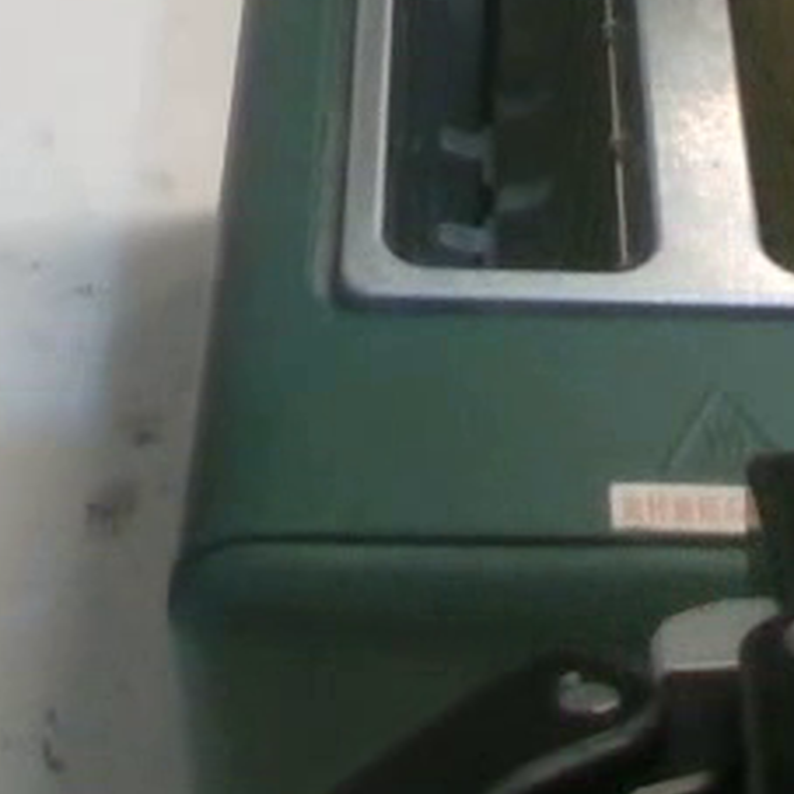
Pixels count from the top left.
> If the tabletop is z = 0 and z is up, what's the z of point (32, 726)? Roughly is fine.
Roughly 0 centimeters.
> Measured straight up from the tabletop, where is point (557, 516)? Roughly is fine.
Roughly 16 centimeters.
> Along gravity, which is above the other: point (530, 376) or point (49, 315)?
Point (530, 376).
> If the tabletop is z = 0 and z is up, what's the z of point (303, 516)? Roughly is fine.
Roughly 16 centimeters.
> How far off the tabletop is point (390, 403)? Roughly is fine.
Roughly 16 centimeters.
